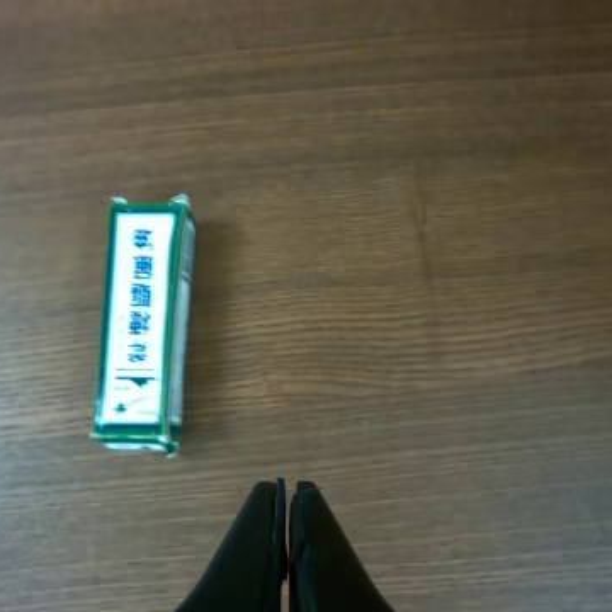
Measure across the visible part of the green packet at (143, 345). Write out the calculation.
Actual size ≈ 9.7 cm
Opposite edges: (135, 450), (154, 202)
Apparent size = sqrt((154 - 135)^2 + (450 - 202)^2) = 249 px
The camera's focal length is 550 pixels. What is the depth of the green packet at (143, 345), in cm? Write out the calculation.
Depth = focal length * actual size / apparent size = 550 * 9.7 / 249 = 21.4 cm
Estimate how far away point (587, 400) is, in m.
0.232
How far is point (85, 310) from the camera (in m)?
0.239
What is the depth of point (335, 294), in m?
0.242
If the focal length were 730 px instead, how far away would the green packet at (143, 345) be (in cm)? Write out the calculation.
Depth = focal length * actual size / apparent size = 730 * 9.7 / 249 = 28.4 cm
